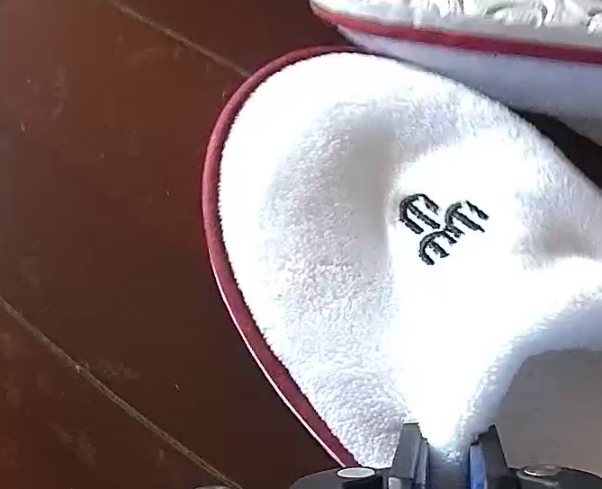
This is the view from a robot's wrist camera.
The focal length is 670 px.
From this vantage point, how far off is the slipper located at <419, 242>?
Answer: Approximately 0.167 m.
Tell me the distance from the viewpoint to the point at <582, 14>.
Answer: Looks like 0.200 m.
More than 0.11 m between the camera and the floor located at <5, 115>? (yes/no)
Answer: yes
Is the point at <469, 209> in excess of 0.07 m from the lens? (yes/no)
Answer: yes
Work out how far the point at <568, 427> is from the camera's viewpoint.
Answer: About 0.155 m from the camera.
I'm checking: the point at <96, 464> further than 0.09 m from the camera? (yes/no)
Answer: yes
